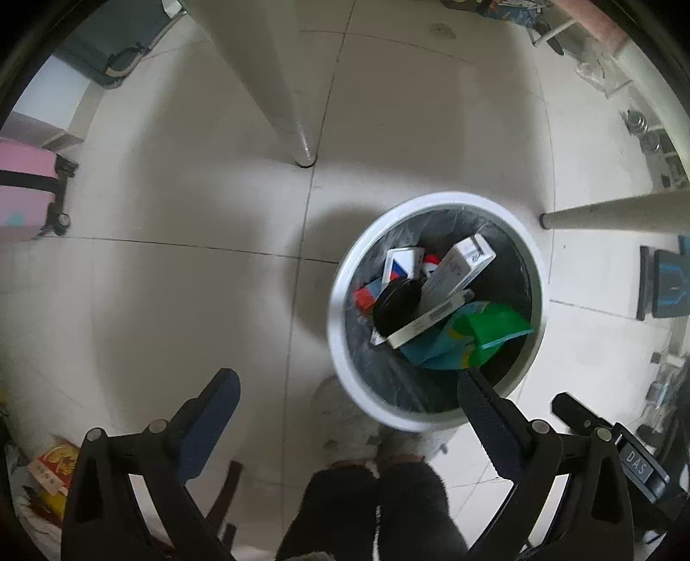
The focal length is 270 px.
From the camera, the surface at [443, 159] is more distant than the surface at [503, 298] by 0.177 m.
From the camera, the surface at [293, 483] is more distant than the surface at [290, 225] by 0.084 m.
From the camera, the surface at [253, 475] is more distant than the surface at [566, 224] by 0.135 m.
